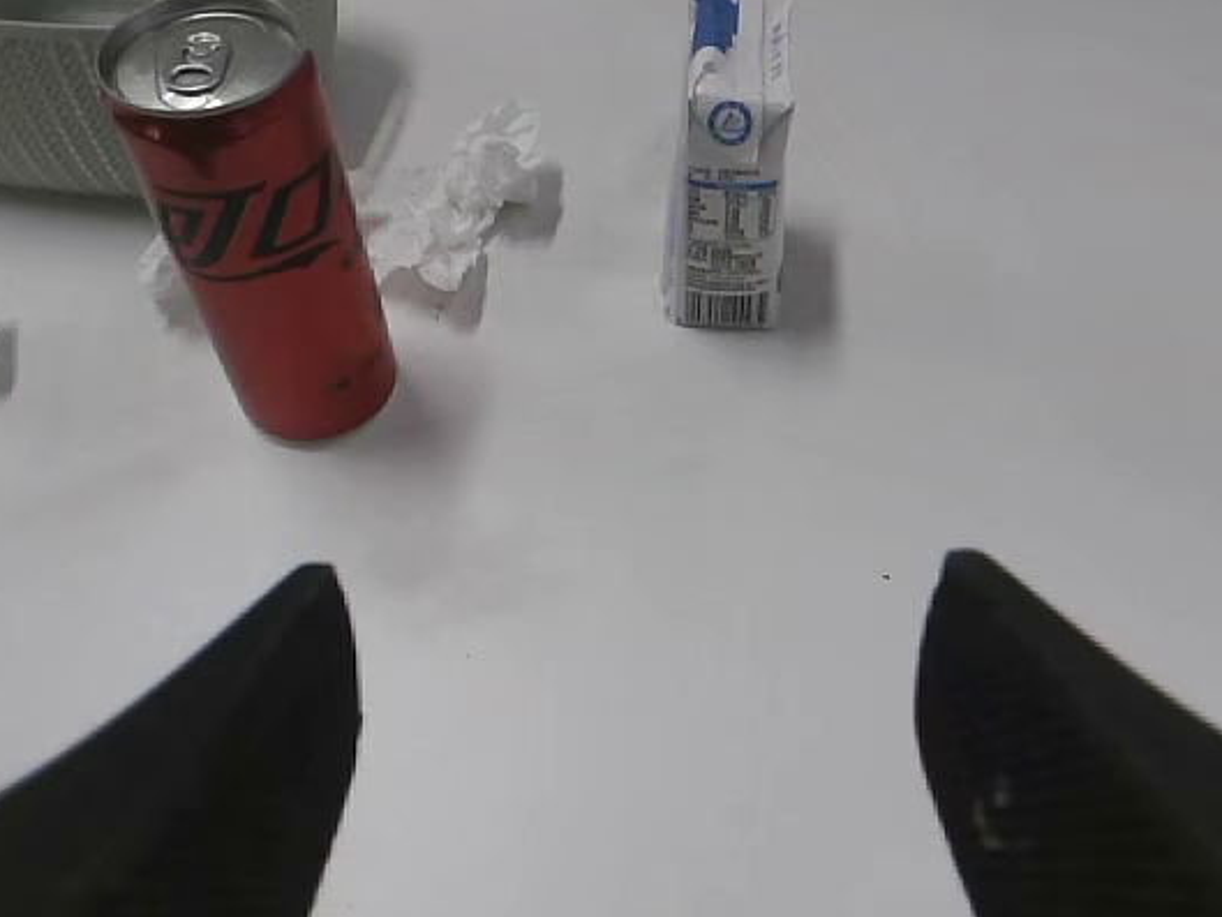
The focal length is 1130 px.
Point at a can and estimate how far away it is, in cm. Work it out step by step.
Position in the image: (213, 88)
Opposite edges: (174, 250), (346, 176)
Apparent size = sqrt((346 - 174)**2 + (250 - 176)**2) = 187 px
Actual size ~ 5.2 cm
Distance from the camera = focal length * actual size / apparent size = 1130 * 5.2 / 187 = 31.4 cm
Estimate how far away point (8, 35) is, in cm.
37.8
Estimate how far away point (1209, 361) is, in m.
0.422
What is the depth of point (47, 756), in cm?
32.1
